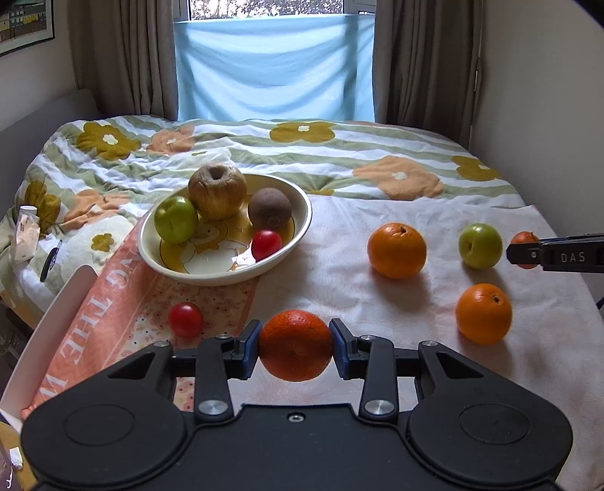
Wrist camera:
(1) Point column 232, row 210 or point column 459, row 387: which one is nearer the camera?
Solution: point column 459, row 387
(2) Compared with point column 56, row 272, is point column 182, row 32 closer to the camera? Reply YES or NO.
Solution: NO
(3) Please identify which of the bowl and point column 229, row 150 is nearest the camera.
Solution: the bowl
